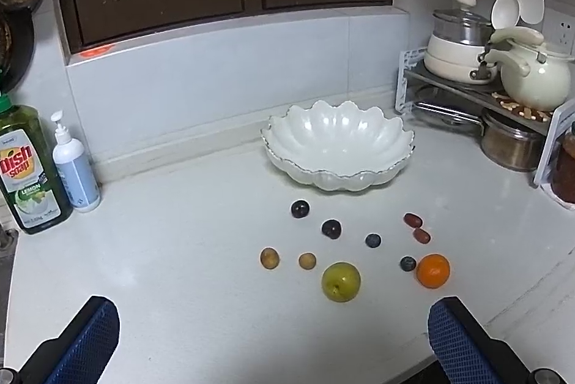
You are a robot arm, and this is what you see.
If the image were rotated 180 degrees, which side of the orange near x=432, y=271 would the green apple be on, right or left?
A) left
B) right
B
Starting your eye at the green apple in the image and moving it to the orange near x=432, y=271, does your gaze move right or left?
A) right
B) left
A
